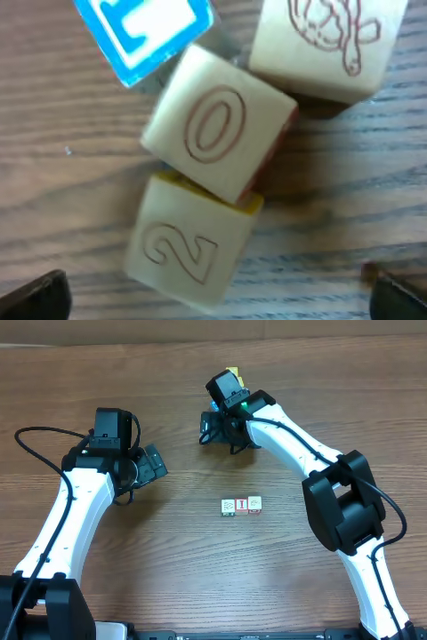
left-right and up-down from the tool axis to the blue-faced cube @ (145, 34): left by 1.8 centimeters and up by 7.0 centimeters
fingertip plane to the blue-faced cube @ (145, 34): 1.5 centimeters
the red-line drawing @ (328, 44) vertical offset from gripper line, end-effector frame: up by 6.8 centimeters
